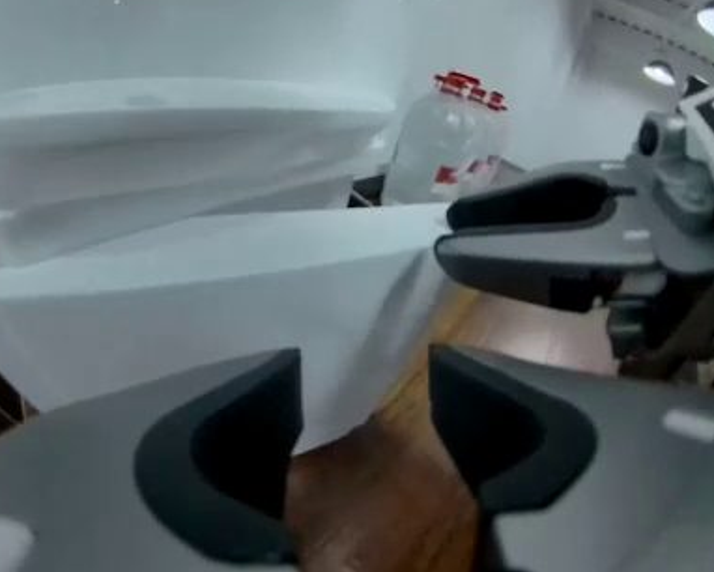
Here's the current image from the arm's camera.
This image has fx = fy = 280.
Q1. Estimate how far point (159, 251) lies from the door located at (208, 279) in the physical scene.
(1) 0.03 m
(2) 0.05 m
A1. (1)

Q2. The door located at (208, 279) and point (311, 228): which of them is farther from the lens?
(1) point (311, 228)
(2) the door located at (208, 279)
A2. (1)

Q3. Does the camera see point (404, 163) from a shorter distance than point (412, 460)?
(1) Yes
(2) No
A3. (2)

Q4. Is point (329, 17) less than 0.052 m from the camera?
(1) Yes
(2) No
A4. (2)

